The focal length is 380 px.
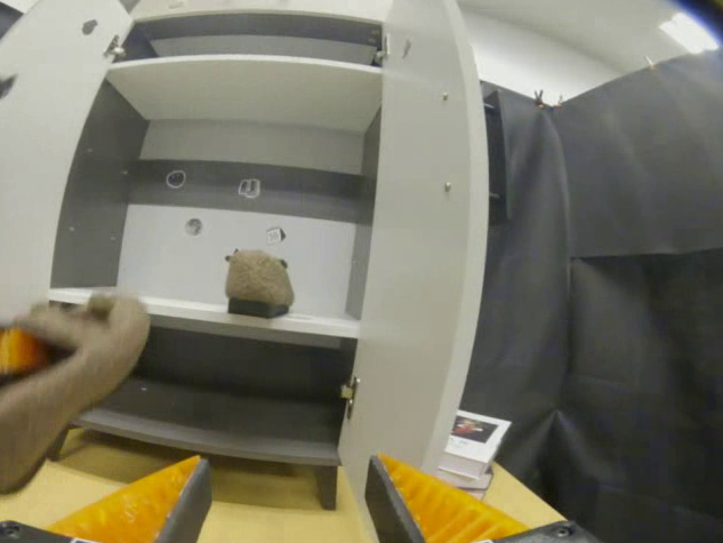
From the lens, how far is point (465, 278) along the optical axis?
0.223 m

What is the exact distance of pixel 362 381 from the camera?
0.398m

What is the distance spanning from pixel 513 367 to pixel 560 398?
0.239 meters

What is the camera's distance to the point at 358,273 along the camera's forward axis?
2.102ft

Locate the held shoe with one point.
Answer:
(32,401)

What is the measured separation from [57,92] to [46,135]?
0.079 metres

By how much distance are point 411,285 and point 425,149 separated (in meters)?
0.141

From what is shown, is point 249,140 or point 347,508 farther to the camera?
point 249,140

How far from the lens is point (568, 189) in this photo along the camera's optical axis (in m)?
1.100

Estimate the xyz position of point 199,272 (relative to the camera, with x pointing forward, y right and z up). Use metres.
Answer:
(0.677, -0.320, 0.003)

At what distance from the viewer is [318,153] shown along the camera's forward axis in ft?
2.424

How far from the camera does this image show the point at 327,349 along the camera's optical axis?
69.6cm

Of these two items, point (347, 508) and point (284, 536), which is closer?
point (284, 536)

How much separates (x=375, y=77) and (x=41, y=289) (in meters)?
0.628

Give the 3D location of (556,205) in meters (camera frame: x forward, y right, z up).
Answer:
(1.111, 0.678, 0.275)

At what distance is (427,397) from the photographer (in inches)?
9.27

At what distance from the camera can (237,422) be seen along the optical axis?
1.549 ft

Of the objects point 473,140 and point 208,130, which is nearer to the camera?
point 473,140
